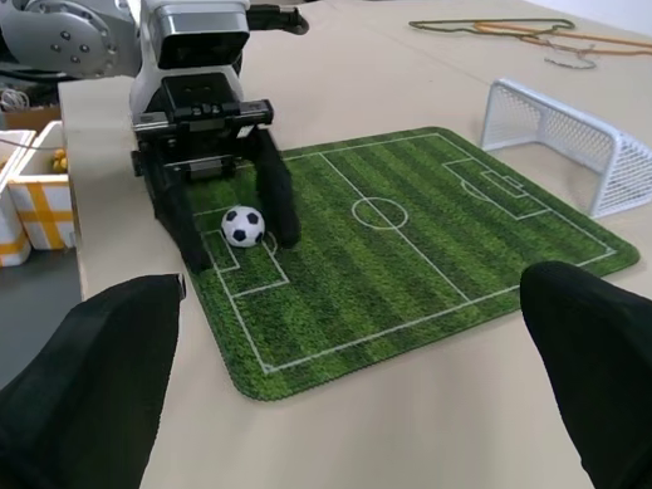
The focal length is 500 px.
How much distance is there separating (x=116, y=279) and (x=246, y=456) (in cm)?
12.1

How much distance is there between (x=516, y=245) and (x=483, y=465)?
0.144 metres

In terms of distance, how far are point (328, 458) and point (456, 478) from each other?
0.145 ft

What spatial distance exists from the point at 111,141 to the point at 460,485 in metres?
0.333

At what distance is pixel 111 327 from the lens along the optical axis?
7.3 centimetres

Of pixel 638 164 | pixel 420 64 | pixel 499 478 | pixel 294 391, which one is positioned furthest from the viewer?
pixel 420 64

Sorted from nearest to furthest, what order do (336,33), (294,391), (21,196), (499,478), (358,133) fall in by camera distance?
(499,478) → (294,391) → (358,133) → (336,33) → (21,196)

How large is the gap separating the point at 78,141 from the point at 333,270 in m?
0.239

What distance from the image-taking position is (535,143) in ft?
1.309

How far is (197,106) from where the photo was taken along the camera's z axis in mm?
272

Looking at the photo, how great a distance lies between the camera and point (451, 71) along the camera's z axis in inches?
21.69

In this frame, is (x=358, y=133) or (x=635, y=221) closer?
(x=635, y=221)

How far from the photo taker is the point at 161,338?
3.56 inches

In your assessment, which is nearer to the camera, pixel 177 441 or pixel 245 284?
pixel 177 441

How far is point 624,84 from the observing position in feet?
1.775

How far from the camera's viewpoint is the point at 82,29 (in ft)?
0.992

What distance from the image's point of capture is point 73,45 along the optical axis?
309 mm

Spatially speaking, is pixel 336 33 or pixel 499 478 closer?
pixel 499 478

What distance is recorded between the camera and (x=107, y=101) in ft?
1.435

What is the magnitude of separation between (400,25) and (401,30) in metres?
0.034

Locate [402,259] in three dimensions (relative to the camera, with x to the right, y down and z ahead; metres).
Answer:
(0.041, 0.008, 0.265)

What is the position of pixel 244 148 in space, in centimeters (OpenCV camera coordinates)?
(-5.1, -5.9, 30.9)

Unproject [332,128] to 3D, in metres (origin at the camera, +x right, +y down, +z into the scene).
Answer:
(0.005, -0.094, 0.405)
